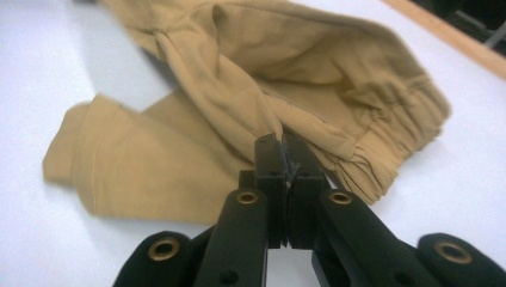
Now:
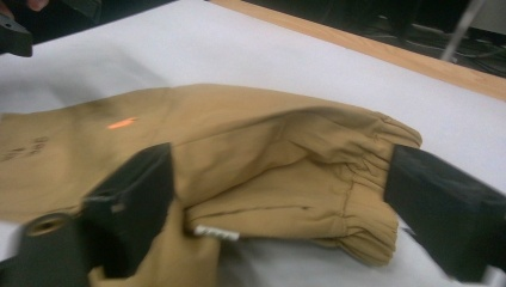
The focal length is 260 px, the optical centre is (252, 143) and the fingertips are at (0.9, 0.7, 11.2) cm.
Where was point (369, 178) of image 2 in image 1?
[386, 130]
